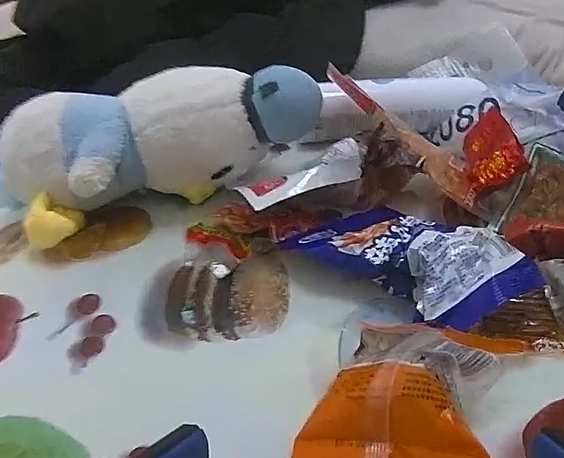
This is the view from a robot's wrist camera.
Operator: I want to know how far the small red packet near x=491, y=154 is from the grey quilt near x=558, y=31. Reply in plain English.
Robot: The estimated distance from the grey quilt near x=558, y=31 to the small red packet near x=491, y=154 is 403 mm.
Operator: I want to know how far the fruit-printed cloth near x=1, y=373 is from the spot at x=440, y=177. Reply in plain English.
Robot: The estimated distance from the spot at x=440, y=177 to the fruit-printed cloth near x=1, y=373 is 349 mm.
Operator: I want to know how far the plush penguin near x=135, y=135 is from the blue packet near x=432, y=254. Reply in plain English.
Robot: The estimated distance from the blue packet near x=432, y=254 to the plush penguin near x=135, y=135 is 234 mm.
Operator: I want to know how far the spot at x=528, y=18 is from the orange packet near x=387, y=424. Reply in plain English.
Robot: The estimated distance from the orange packet near x=387, y=424 to the spot at x=528, y=18 is 691 mm.
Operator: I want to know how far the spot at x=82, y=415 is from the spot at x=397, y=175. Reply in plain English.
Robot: The estimated distance from the spot at x=397, y=175 to the spot at x=82, y=415 is 299 mm.
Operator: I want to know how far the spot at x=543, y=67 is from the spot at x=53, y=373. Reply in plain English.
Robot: The estimated distance from the spot at x=53, y=373 to the spot at x=543, y=67 is 680 mm.
